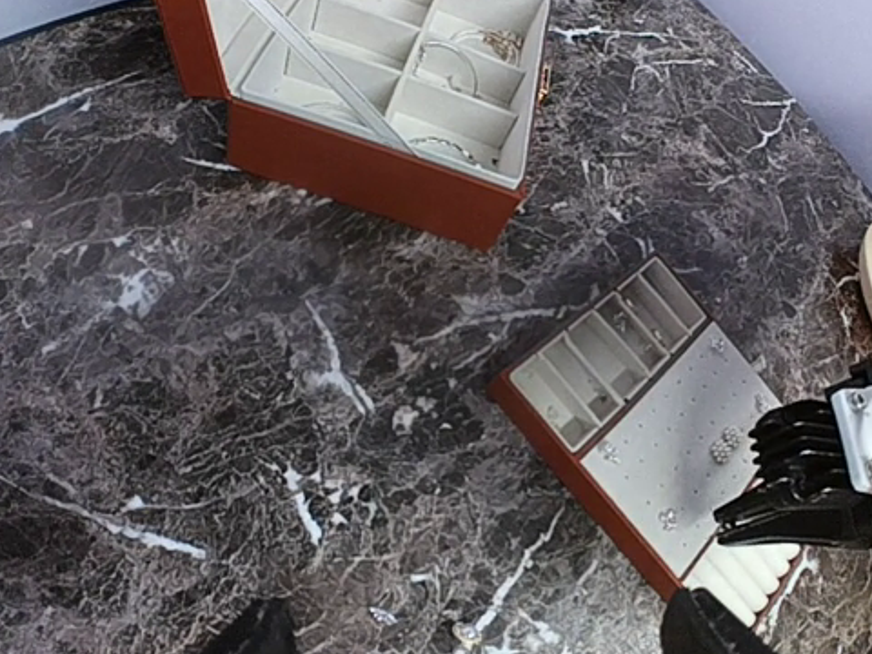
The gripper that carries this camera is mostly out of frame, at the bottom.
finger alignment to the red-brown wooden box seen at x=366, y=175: 62 millimeters left, 10 millimeters up
